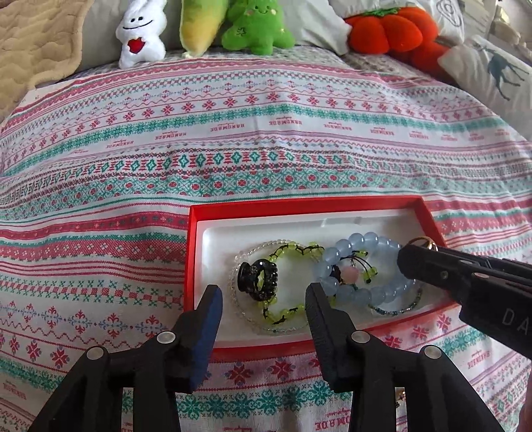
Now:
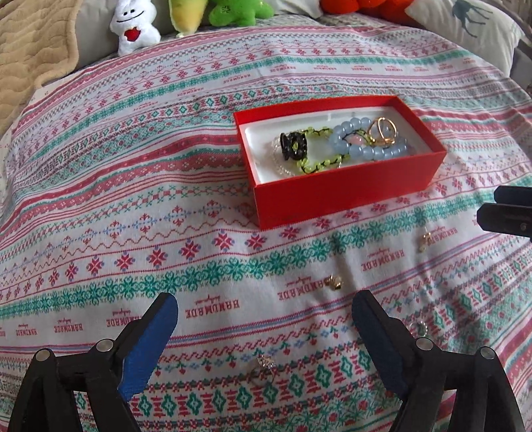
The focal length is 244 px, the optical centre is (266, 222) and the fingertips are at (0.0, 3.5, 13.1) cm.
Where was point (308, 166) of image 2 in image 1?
[273, 310]
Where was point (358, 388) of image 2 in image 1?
out of view
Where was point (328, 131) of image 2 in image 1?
[316, 250]
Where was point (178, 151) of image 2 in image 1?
[131, 228]
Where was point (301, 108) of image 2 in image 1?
[285, 208]
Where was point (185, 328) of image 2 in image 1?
out of view
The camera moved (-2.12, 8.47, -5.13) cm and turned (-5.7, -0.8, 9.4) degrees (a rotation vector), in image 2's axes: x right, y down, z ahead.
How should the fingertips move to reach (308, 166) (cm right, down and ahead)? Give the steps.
Same point in image 1: (273, 310)
Lens distortion: small
Without the rotation = (273, 310) rotated by (5.7, 0.8, -9.4) degrees = (288, 281)
Disparity in y = 281 - 166 = 115 px
Pixels from centre = 281 - 222 = 59 px
Depth = (focal length * move down - pixels from centre * move ahead) / disparity = (244 * 8.47 - 59 * (-5.13)) / 115 = (2066.68 - (-302.67)) / 115 = 2369.35 / 115 = 20.6 cm
Right of the camera ≈ 3.7 cm
Down from the camera ≈ -4.9 cm
From the fingertips = (right, down, depth) - fingertips = (3.7, -4.9, 20.6) - (0.0, 3.5, 13.1) = (3.7, -8.4, 7.5) cm
Between the fingers? no
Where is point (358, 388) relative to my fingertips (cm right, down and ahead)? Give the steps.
Same point in image 1: out of view, so can't triangulate
Depth by eye ≈ 13.3 cm
Right of the camera ≈ 6.5 cm
Down from the camera ≈ 11.7 cm
From the fingertips = (right, down, depth) - fingertips = (6.5, 11.7, 13.3) - (0.0, 3.5, 13.1) = (6.5, 8.2, 0.2) cm
Between the fingers? no
